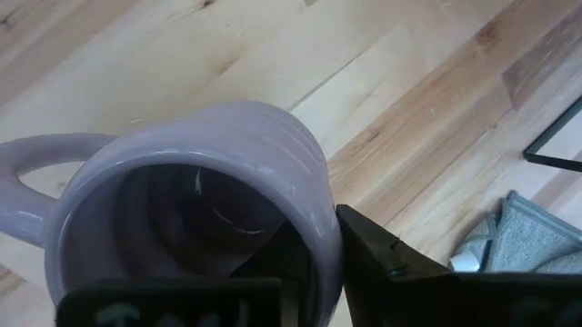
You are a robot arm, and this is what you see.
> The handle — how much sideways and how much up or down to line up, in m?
left: 0.088 metres, up: 0.013 metres
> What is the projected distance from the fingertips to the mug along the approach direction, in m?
about 0.007 metres
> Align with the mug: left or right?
left
